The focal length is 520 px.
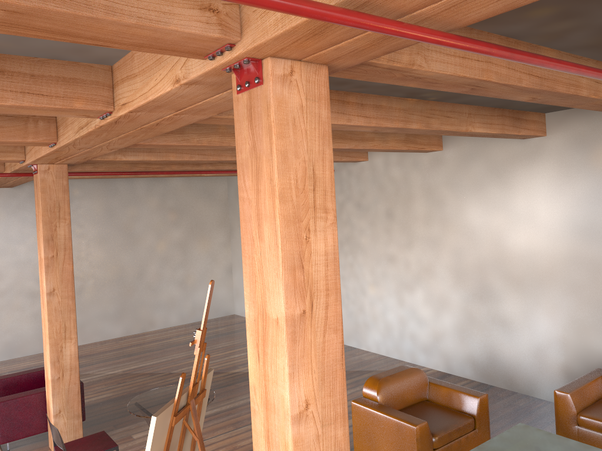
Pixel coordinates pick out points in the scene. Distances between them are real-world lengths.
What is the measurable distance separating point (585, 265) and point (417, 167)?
263 centimetres

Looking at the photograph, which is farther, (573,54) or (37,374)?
(37,374)

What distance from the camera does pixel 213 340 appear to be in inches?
388

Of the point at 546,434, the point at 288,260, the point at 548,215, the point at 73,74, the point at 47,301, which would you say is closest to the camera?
the point at 288,260

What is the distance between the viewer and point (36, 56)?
2.80 m

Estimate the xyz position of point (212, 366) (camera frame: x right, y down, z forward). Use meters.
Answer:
(-1.40, 2.62, 8.24)

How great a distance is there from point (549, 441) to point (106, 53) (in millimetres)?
4177

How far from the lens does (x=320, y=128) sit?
2.09 meters

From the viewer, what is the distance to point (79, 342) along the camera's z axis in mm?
10051

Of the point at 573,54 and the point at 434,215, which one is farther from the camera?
the point at 434,215

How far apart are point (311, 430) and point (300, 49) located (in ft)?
4.74

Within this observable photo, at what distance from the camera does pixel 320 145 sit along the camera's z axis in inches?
82.3

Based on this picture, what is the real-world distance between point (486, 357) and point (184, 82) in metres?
5.97

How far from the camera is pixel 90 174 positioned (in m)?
6.61

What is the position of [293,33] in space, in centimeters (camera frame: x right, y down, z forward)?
(-2, -55, 172)

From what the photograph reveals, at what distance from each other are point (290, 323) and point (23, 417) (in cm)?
504

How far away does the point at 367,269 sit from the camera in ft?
28.0

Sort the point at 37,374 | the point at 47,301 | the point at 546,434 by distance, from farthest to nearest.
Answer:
the point at 37,374 > the point at 47,301 > the point at 546,434

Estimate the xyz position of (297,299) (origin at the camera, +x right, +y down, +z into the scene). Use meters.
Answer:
(-0.01, 0.38, 2.00)

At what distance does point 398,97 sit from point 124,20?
3.25 metres

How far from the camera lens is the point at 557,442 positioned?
4009mm

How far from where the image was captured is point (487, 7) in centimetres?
158

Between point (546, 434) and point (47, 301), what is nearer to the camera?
point (546, 434)
